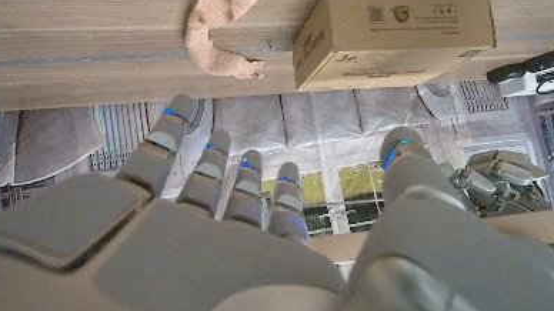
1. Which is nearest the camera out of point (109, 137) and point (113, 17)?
Point (113, 17)
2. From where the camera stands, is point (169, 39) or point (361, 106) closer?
Point (169, 39)
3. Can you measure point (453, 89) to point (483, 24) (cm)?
51 centimeters
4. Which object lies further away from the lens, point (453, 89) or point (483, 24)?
Point (453, 89)
